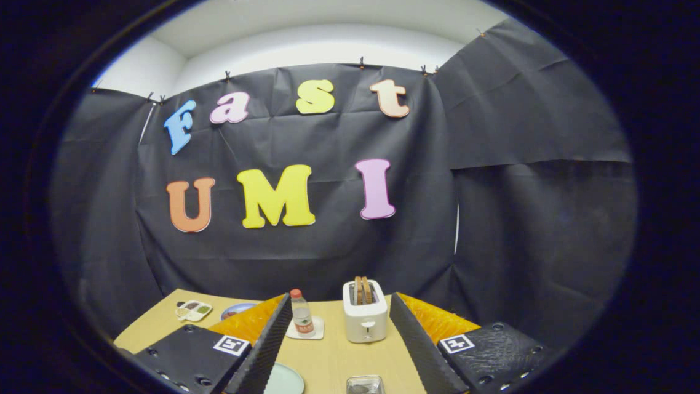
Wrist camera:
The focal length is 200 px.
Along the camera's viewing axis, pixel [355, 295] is 53 cm out.
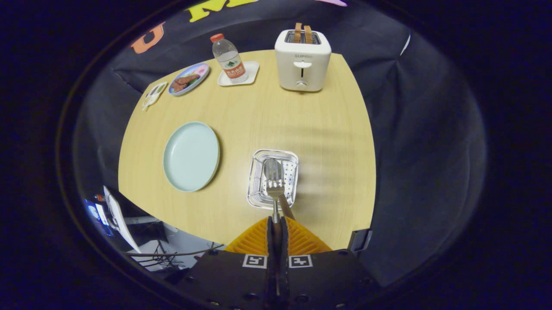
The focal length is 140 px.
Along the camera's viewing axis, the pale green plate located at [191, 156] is 33 cm out.
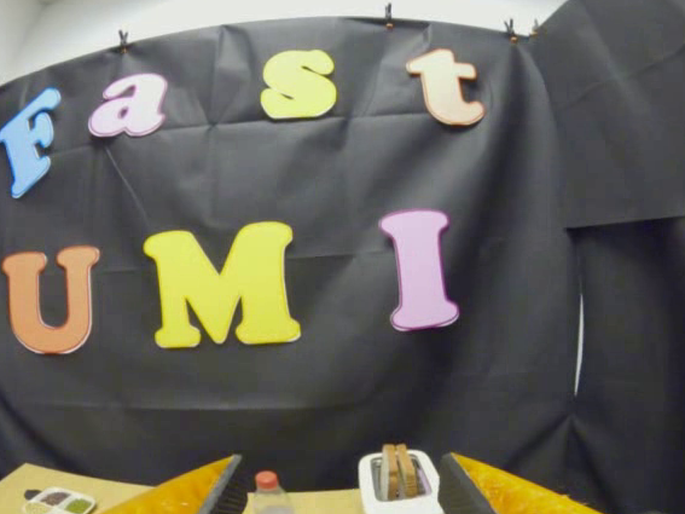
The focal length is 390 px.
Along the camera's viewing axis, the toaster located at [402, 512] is 40 cm out.
